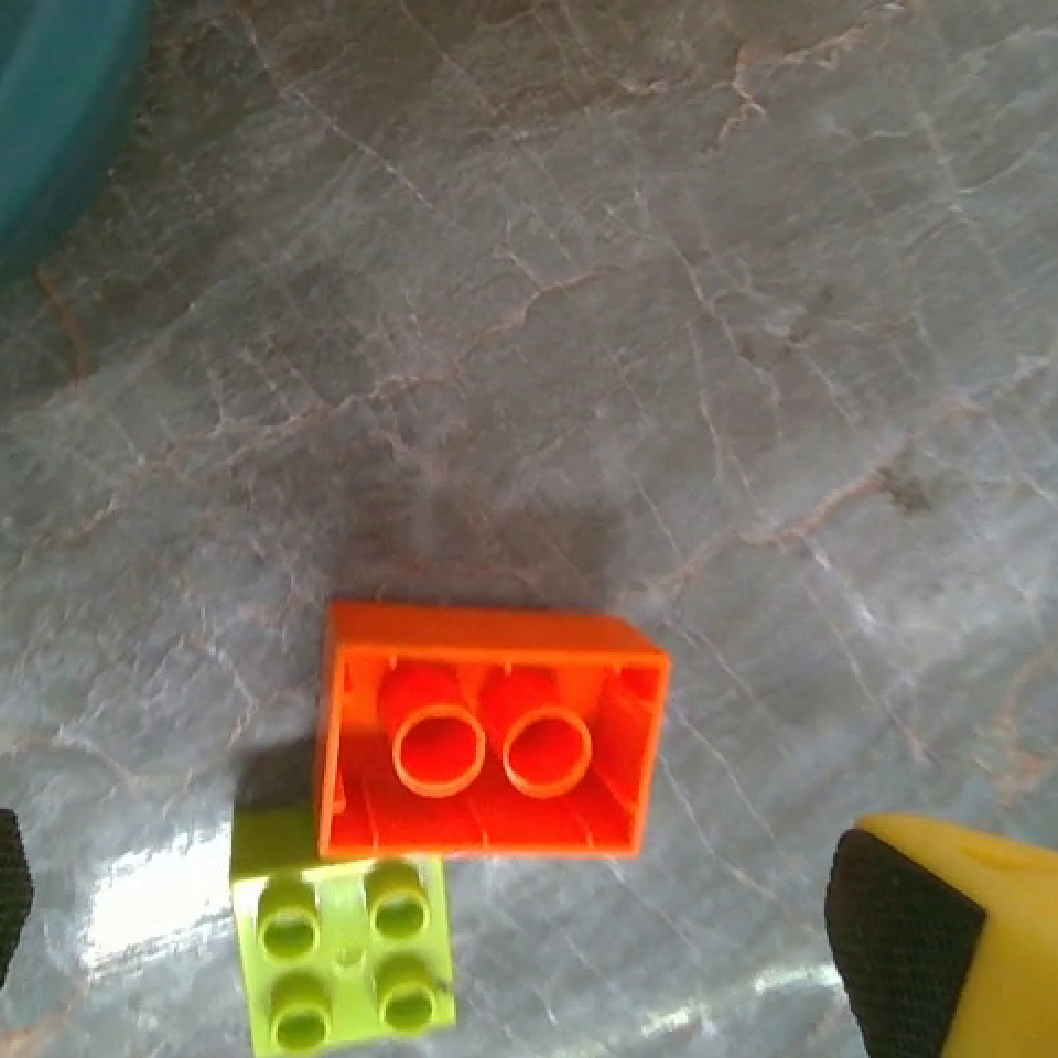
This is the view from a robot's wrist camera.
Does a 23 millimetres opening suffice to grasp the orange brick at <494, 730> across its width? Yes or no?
no
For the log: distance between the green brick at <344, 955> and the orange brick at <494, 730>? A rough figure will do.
41 millimetres
